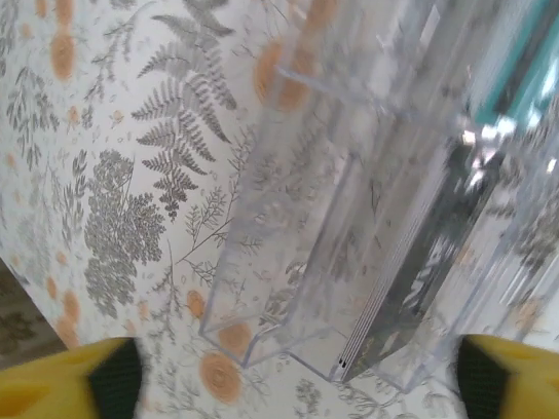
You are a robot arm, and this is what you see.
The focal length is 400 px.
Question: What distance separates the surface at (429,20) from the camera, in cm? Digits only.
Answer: 18.0

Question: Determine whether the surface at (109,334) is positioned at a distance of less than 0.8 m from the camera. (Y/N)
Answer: Y

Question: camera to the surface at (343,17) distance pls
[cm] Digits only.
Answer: 20.4

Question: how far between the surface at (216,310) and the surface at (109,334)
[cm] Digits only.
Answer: 14.9

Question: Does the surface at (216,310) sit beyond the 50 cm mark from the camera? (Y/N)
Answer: N

